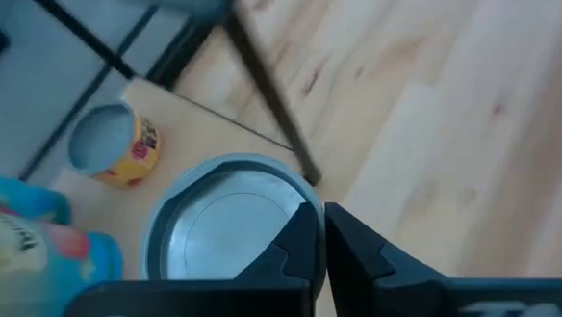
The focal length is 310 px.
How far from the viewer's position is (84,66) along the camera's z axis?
1672mm

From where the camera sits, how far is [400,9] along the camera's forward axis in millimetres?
302

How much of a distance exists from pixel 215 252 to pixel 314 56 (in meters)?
0.25

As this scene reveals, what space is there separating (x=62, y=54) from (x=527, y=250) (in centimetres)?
218.3

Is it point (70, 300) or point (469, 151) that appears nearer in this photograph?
point (70, 300)

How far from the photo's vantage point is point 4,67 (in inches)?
73.49

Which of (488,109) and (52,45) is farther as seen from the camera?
(52,45)

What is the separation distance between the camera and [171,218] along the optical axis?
11.9 cm

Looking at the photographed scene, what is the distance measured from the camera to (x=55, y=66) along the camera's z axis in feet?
5.70

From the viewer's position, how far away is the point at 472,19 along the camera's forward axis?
27.6 cm

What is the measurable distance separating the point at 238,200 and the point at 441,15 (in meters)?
0.28

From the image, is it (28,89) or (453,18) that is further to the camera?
(28,89)

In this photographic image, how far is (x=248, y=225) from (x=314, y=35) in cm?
26.2

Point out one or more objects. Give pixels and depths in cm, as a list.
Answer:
- yellow-labelled can (114, 145): 24.8 cm
- silver-topped can (220, 226): 11.5 cm
- pale shelf (196, 131): 26.7 cm

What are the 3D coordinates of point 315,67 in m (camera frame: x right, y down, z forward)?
(0.034, -0.089, 0.308)

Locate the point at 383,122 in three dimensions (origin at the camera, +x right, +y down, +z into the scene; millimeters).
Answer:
(89, -31, 267)

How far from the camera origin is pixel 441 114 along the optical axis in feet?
0.83

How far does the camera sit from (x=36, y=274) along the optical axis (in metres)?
0.19
